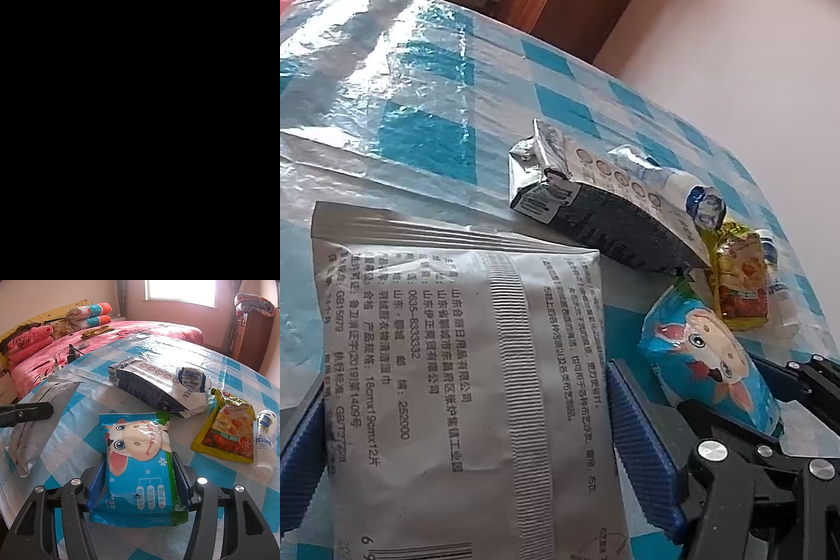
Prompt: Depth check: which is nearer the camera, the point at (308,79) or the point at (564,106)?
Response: The point at (308,79)

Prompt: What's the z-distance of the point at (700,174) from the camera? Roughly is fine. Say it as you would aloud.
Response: Forty-two centimetres

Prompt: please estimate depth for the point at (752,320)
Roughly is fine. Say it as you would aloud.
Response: Twenty-eight centimetres

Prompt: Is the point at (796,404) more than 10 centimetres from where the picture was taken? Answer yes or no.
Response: Yes

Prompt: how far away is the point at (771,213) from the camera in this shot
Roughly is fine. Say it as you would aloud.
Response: Fifty-two centimetres

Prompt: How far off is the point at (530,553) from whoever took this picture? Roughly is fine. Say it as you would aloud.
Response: Nine centimetres

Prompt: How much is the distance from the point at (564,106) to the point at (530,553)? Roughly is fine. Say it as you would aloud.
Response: Thirty-two centimetres

